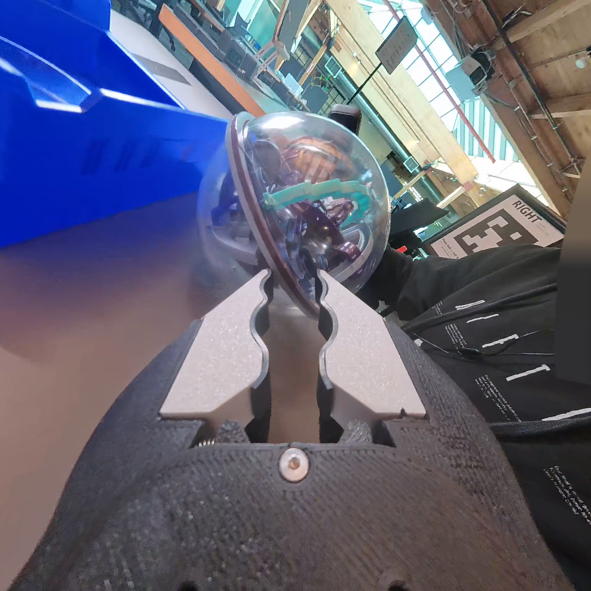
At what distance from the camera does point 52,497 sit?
0.323 feet

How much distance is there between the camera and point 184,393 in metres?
0.068

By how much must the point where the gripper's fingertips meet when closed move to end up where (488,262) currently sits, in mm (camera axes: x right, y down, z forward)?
(312, -39, 247)

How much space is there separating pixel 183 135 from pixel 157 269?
0.342 feet

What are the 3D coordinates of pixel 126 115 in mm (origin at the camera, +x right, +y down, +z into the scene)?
(-86, -92, 126)

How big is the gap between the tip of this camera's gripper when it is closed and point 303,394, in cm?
13.0

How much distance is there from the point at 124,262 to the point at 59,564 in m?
0.182

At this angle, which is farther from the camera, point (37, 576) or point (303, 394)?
point (303, 394)

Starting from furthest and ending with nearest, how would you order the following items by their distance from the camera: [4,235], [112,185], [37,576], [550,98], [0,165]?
[550,98] → [112,185] → [4,235] → [0,165] → [37,576]

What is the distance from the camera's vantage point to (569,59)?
3191 millimetres

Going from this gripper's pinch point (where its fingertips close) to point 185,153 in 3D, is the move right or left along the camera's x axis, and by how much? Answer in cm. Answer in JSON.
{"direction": "left", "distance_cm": 9.4}

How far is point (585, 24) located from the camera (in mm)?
2777

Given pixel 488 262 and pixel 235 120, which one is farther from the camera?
pixel 488 262

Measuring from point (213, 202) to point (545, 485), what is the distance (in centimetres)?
32.6

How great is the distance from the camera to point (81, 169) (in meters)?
0.134

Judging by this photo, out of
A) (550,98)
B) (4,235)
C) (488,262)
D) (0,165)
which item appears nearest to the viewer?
(0,165)

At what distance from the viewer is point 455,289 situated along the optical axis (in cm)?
42.5

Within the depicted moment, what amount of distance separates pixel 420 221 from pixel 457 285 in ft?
2.741

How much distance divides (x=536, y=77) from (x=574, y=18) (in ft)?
3.706

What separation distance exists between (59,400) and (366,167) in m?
0.213

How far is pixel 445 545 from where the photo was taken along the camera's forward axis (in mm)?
41

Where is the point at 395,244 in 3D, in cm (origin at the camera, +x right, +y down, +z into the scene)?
(124.2, -63.5, 309.2)

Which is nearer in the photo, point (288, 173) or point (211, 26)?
point (288, 173)

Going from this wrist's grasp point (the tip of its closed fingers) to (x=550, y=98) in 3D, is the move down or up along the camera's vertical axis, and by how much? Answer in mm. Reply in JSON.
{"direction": "up", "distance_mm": 3056}

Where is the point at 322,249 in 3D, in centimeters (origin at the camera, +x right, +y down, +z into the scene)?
(1.6, -2.8, 14.9)

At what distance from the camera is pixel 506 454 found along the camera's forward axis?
218 millimetres

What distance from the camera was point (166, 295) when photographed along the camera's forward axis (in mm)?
193
